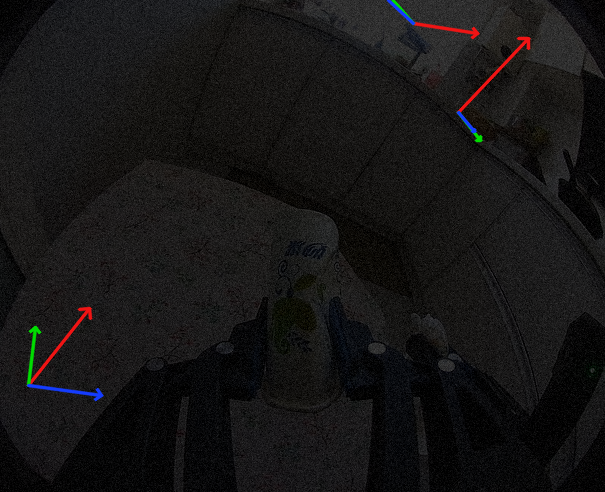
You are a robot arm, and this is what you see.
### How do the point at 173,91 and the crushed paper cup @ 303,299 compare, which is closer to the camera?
The crushed paper cup @ 303,299, by the look of it.

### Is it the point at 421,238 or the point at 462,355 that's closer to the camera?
the point at 462,355

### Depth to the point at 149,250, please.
It's roughly 30.0 cm from the lens.

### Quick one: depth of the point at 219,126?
Close to 87.8 cm.

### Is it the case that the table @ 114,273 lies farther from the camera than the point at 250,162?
Nope

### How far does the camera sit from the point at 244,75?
The camera is 72.2 cm from the point at 244,75.

